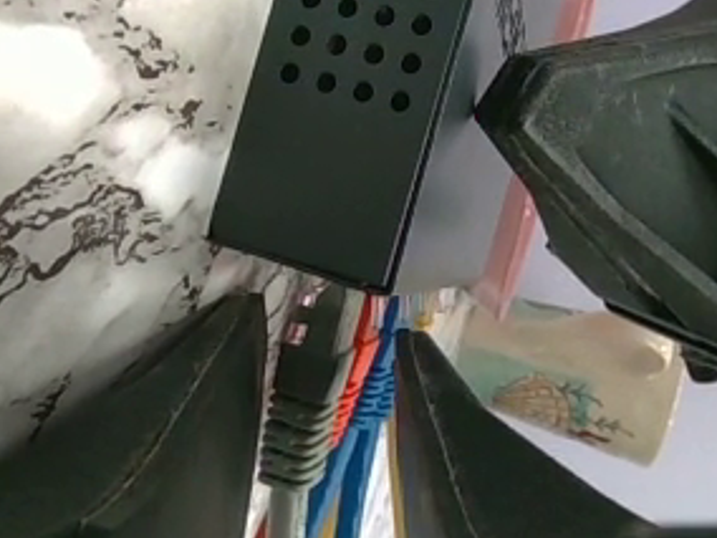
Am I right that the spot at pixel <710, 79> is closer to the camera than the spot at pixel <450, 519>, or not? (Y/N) N.
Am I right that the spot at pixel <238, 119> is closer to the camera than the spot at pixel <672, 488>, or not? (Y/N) Y.
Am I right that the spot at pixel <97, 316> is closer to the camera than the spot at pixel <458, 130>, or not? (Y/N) Y.
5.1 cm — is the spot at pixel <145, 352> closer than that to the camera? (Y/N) N.
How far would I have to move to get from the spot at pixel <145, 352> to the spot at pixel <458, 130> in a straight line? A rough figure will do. approx 5 cm
